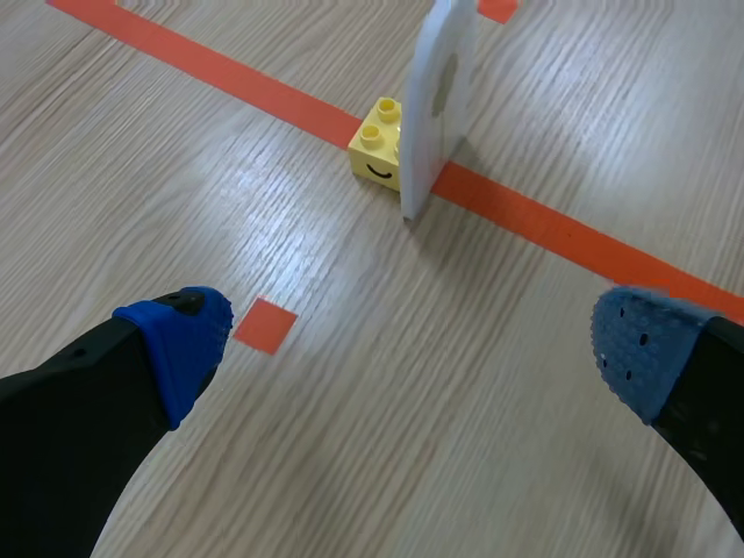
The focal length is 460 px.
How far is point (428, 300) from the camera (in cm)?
19.0
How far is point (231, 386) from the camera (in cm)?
18.0
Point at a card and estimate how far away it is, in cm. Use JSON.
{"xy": [436, 105], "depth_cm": 16.4}
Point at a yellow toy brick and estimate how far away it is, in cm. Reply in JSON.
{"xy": [377, 157], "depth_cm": 19.4}
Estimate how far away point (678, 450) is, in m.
0.085
